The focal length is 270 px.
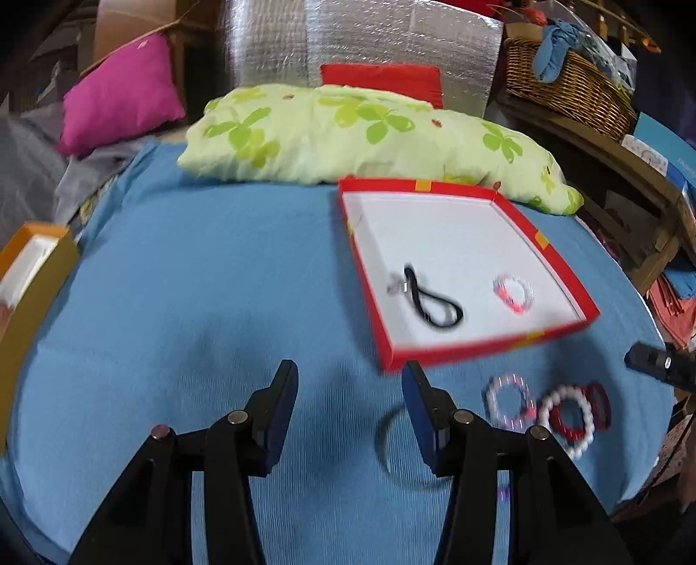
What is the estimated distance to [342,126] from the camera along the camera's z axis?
334mm

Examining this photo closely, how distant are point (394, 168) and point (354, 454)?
370 mm

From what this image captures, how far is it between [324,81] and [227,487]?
3.341 feet

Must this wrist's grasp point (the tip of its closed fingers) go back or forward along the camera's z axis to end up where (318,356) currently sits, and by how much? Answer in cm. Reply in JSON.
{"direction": "forward", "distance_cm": 6.2}

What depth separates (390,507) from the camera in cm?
12.6

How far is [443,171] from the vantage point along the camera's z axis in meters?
0.365

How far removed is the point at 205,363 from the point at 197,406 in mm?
35

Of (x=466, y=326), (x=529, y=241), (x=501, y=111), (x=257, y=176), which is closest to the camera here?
(x=466, y=326)

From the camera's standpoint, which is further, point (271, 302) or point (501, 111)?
point (501, 111)

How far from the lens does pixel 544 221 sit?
399 mm

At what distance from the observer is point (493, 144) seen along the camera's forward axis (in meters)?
0.350

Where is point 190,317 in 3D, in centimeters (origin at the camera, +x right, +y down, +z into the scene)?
(-13.9, 1.7, 20.6)

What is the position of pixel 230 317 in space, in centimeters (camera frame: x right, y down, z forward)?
(-9.9, 1.6, 21.0)

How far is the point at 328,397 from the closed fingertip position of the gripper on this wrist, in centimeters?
5.4

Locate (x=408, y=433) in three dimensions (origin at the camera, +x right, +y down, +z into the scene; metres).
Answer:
(0.040, 0.089, 0.158)

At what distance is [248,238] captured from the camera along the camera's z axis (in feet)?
0.924

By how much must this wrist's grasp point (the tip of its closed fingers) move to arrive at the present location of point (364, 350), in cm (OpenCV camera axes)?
(1.3, 0.5, 6.7)

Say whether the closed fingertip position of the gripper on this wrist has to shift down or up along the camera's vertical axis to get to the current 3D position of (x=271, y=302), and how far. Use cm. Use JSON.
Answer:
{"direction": "up", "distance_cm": 3.1}

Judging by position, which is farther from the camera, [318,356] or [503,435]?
[318,356]

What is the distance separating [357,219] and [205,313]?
201mm

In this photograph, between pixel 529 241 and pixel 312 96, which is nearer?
pixel 529 241

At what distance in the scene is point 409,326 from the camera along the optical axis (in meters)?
0.209

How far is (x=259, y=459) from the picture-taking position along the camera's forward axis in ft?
0.217

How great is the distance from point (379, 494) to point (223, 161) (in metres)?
0.432

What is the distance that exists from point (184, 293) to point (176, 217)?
17.2 cm

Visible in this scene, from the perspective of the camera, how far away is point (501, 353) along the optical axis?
19.7cm

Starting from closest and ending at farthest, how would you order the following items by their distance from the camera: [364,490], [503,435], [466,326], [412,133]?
[503,435] → [364,490] → [466,326] → [412,133]
